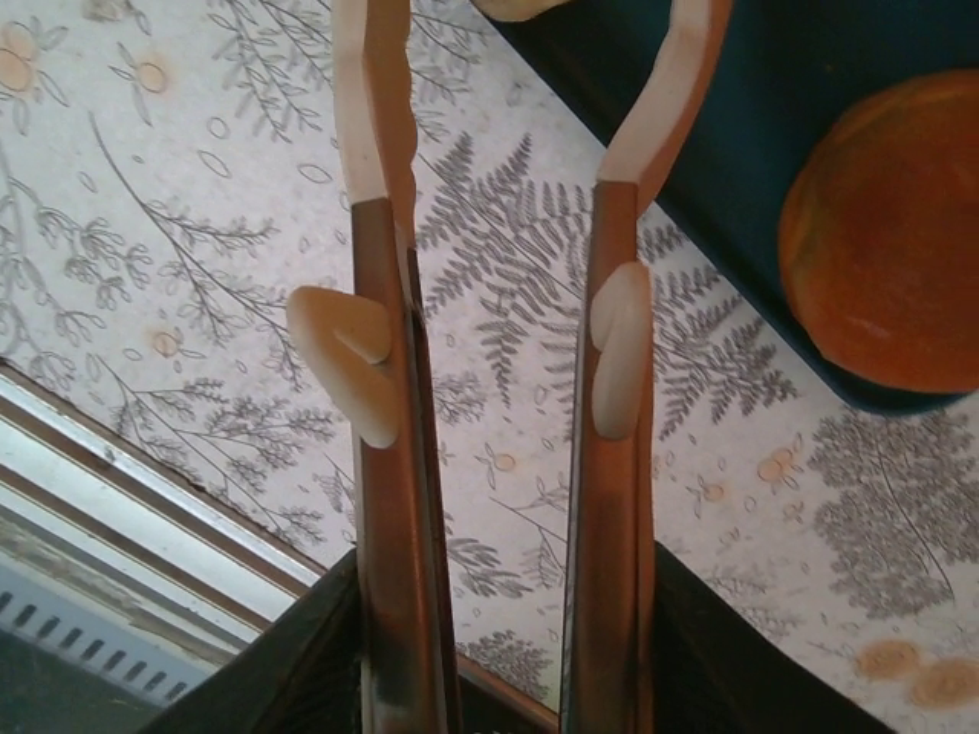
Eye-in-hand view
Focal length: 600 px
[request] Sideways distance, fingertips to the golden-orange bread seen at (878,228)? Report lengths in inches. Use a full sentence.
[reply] The off-center distance of the golden-orange bread seen at (878,228) from the gripper centerline is 3.9 in right.
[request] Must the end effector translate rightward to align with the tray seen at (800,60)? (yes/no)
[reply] yes
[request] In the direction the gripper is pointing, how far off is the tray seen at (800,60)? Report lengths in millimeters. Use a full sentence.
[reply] The forward offset of the tray seen at (800,60) from the gripper's fingertips along the gripper's pointing direction is 122 mm.
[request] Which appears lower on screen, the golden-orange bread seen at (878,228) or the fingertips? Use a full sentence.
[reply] In the image, the fingertips appear lower than the golden-orange bread seen at (878,228).
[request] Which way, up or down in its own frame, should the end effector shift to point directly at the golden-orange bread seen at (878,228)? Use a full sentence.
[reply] To aim directly at the golden-orange bread seen at (878,228), the end effector must shift, in its own frame, up.
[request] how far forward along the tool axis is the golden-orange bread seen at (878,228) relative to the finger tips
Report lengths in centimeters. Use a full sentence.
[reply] Depth-wise, along the approach, the golden-orange bread seen at (878,228) lies in front of the fingers by 8.3 cm.
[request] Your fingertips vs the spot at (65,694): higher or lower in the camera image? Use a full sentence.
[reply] The fingertips are higher in the camera image.
